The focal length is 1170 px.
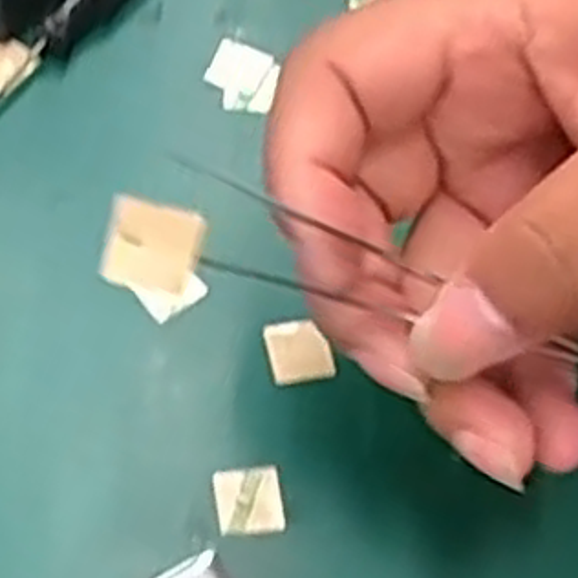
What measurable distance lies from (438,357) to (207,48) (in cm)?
14.2

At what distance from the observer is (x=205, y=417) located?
0.28 meters

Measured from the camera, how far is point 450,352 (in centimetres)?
22.7

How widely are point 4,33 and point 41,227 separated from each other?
60 mm

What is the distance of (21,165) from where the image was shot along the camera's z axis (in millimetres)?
307

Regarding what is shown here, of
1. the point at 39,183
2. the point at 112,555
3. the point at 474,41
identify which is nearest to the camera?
the point at 474,41

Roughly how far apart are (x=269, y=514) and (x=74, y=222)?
9.2 cm

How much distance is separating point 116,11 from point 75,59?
19 millimetres

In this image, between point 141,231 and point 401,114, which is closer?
point 141,231

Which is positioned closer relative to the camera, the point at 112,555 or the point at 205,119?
the point at 112,555

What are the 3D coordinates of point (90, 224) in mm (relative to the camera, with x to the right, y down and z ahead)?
(-51, -17, 302)

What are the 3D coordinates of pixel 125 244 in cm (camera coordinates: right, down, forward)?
(-2.8, -0.8, 20.2)

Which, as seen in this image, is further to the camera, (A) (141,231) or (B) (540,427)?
(B) (540,427)

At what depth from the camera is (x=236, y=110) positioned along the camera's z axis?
1.061 feet

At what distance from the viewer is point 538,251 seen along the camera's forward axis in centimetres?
21.2

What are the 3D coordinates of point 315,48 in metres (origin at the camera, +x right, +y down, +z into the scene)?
(0.005, -0.046, 0.231)

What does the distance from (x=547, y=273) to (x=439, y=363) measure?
2.9cm

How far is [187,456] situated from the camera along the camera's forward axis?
27.9cm

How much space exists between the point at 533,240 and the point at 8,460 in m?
0.14

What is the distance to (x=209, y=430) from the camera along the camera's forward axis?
0.929 ft

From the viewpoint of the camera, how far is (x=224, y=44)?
332 mm

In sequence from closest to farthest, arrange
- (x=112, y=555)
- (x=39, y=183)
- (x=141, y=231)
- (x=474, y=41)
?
(x=141, y=231), (x=474, y=41), (x=112, y=555), (x=39, y=183)

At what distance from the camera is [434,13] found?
0.22 m
